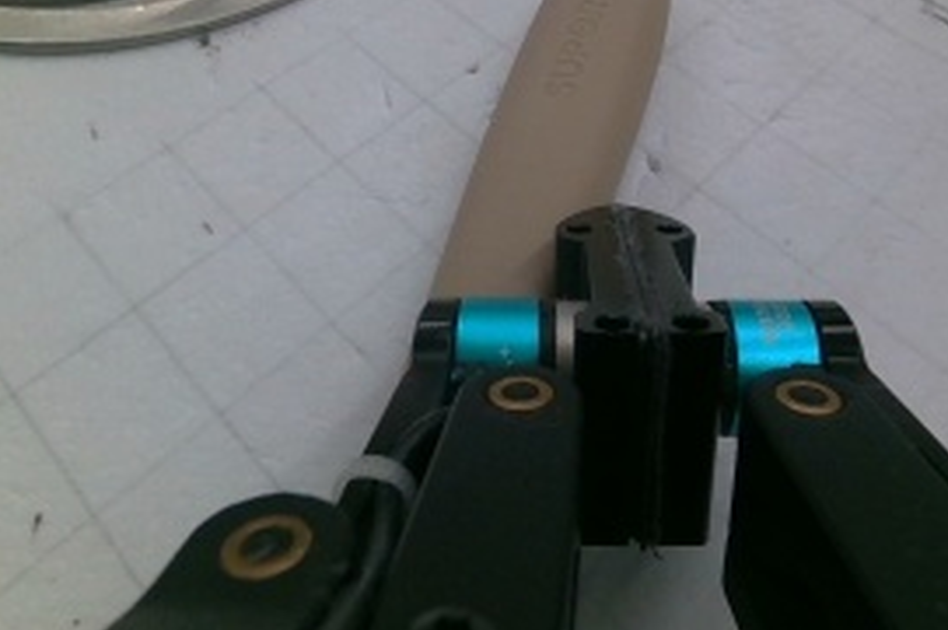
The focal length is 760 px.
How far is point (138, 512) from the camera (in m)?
0.099
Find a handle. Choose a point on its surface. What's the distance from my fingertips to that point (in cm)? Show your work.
Where the fingertips would meet: pixel (607, 288), depth ≈ 11.4 cm
Handle: pixel (571, 106), depth ≈ 10.4 cm
Forward = object depth - fingertip depth = 10.4 - 11.4 = -1.0 cm
Right of the fingertips ≈ -0.6 cm
Down from the fingertips ≈ -2.5 cm
Total distance = sqrt(forward^2 + right^2 + down^2) = sqrt((-1.0)^2 + (-0.6)^2 + (-2.5)^2) = 2.8 cm
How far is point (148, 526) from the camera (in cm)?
9.8
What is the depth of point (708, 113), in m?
0.137
